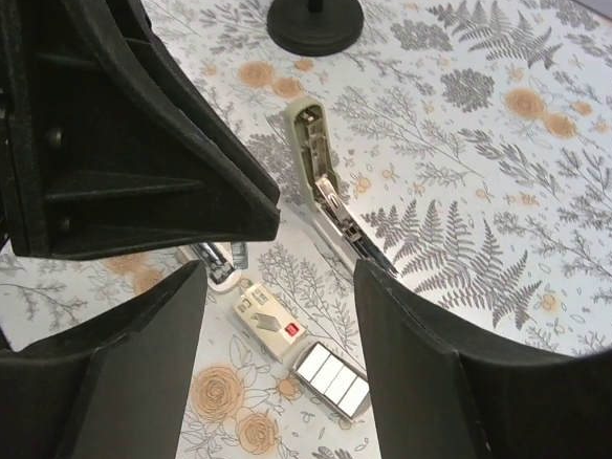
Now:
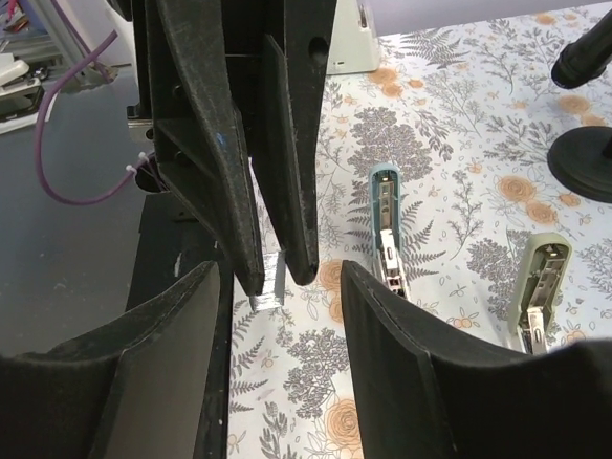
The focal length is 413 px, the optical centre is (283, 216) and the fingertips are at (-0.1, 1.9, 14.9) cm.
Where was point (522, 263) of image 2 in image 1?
[291, 141]
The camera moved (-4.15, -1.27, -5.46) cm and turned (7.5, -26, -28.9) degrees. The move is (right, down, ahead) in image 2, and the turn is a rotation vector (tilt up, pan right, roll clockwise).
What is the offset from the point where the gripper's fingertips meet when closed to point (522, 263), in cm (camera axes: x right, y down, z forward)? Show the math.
In image 1: (291, 141)
Lens distortion: small, but the parallax is too slight for a reliable depth
Depth by eye ≈ 33.3 cm
Right of the camera ≈ 19.5 cm
Down from the camera ≈ 3.9 cm
From the fingertips = (right, down, depth) − fingertips = (19.5, 3.9, 33.3) − (-0.1, 1.9, 14.9) = (19.6, 2.0, 18.4) cm
Would the fingertips close on that exact spot? no
